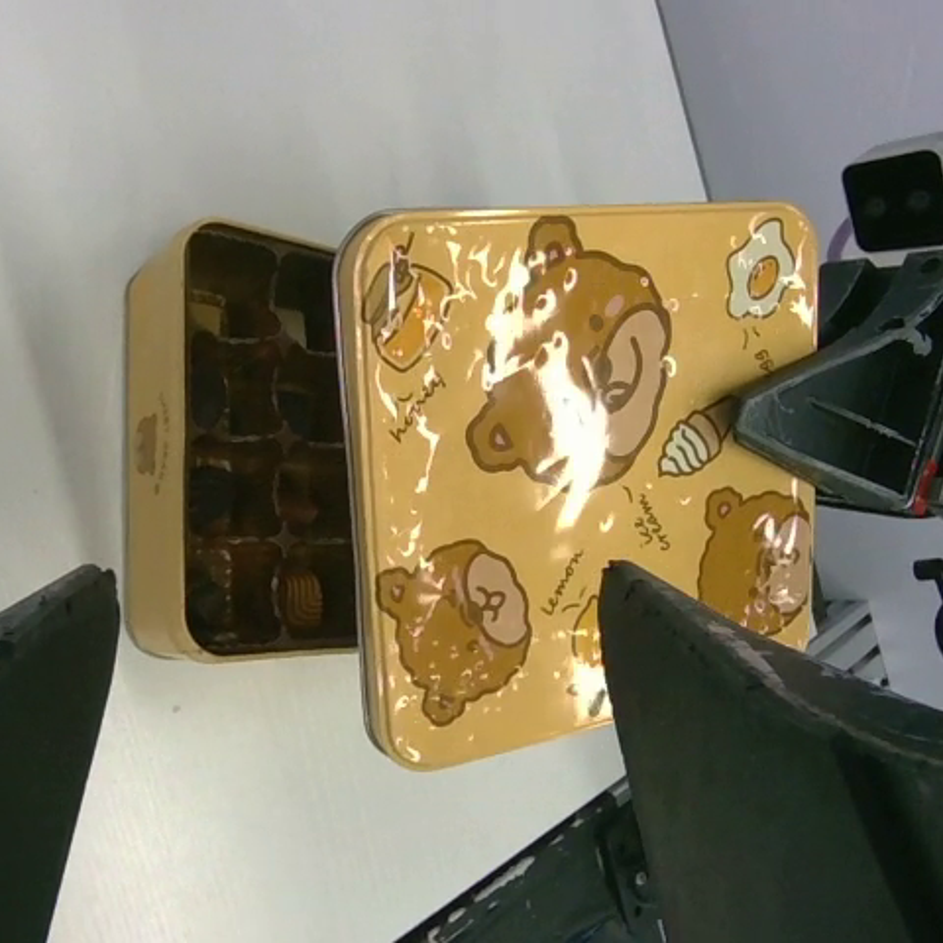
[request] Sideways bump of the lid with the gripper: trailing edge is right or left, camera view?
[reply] Left.
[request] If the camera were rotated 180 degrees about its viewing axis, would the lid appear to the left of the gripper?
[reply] Yes.
